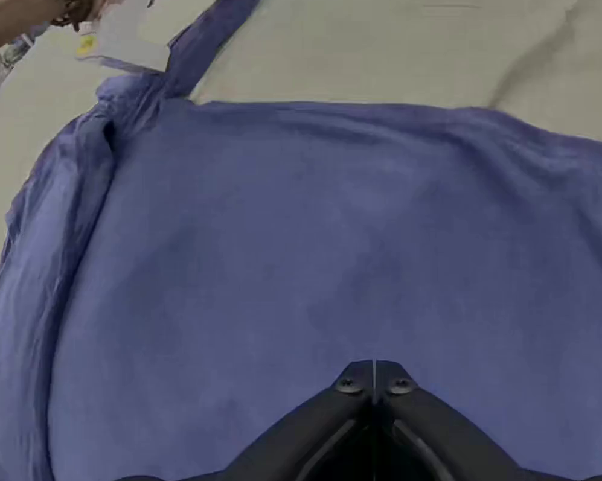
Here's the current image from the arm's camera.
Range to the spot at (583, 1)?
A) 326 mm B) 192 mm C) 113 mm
B)
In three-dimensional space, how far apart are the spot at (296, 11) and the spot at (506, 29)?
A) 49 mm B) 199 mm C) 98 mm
B)
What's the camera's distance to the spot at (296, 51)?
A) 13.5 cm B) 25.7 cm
B)
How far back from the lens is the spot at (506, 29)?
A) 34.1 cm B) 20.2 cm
B)
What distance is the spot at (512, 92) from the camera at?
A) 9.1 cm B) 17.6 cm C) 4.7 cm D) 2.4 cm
B)
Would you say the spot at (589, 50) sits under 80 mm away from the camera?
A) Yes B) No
B)
